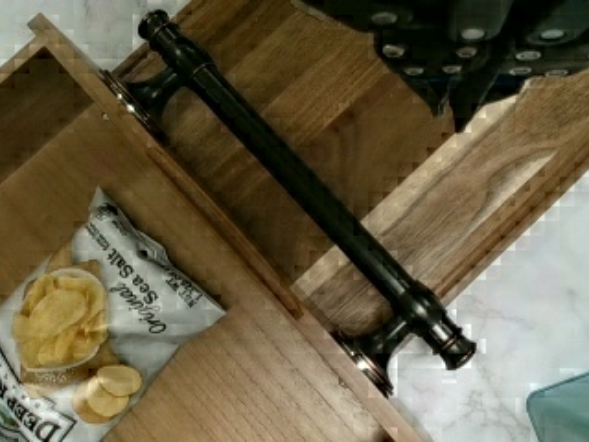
- Is the pulled-out drawer at 50,185 less than 300 mm out from the lens?
- nope
- What's the distance from my viewpoint to the surface at 508,415?
- 407 mm
- What depth does the camera see the surface at 69,127 at?
- 448 mm
- Please report the distance between the lens and the surface at 306,286.
- 428 mm
